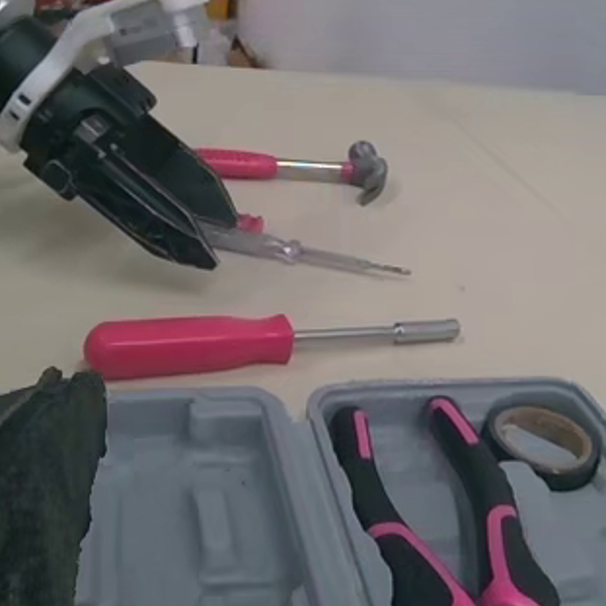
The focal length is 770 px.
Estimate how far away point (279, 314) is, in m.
0.334
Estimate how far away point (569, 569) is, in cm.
23.9
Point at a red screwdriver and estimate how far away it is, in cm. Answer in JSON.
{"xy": [186, 343], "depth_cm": 31.0}
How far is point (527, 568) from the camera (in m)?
0.228
